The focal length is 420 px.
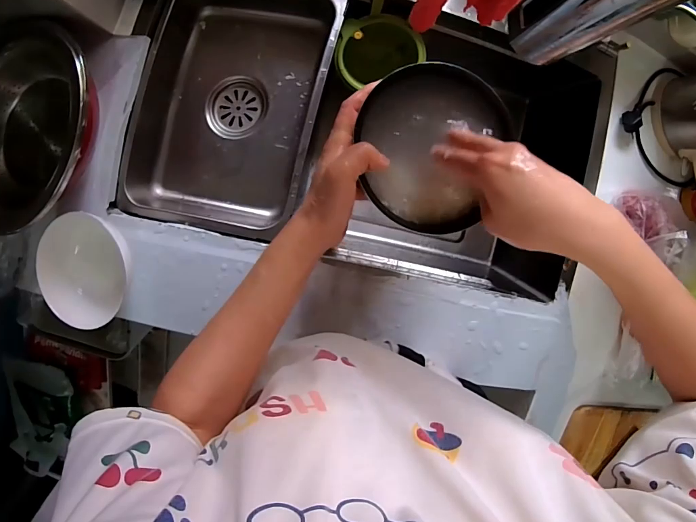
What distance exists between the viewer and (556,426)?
0.594 m

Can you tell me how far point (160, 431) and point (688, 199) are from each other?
785mm

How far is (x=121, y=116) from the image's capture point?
46.4 cm

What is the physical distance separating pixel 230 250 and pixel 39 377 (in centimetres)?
65.7

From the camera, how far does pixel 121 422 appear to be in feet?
0.879

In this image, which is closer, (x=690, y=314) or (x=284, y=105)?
(x=690, y=314)

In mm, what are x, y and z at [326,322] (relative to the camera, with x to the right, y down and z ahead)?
(-28, 79, 530)

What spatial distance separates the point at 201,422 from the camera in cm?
33.7

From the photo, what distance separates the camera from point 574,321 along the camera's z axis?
21.74 inches

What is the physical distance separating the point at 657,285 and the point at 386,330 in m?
0.350

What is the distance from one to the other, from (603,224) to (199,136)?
21.60 inches

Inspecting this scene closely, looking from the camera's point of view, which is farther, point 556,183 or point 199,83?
point 199,83

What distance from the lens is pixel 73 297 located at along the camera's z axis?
0.437 m

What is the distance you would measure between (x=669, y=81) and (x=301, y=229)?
624 millimetres

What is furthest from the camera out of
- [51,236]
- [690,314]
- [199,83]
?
[199,83]

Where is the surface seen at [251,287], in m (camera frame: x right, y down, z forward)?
(-0.083, 0.022, 0.351)

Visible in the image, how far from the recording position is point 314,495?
212 mm

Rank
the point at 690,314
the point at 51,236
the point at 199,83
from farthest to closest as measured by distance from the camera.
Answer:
the point at 199,83 > the point at 51,236 > the point at 690,314

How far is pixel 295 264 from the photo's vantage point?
1.163 ft

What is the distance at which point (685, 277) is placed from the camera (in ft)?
1.493

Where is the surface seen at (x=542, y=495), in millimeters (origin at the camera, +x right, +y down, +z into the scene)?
(124, 154, 219)

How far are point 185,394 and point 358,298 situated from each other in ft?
0.857

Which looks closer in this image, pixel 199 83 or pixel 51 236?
pixel 51 236
